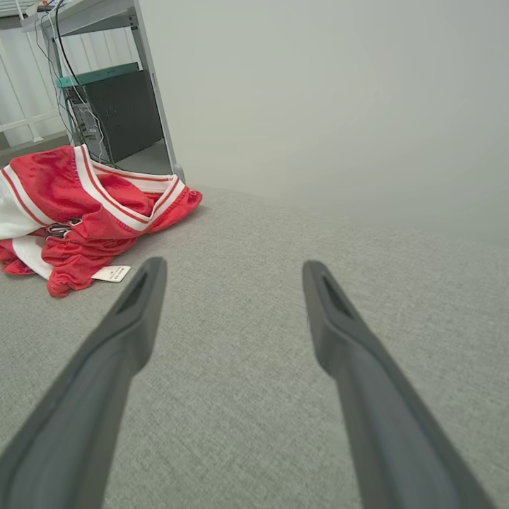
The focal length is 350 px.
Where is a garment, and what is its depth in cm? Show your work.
Position in the image: (78, 213)
Edges: (42, 152), (116, 256)
Span in the image = √((116 - 42)² + (256 - 152)²) = 128 px
Real span ≈ 12.5 cm
Distance = focal length · real span / span in the image = 350 · 12.5 / 128 = 34.2 cm
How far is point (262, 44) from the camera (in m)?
0.704
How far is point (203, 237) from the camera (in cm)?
39.8
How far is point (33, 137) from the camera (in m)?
2.803
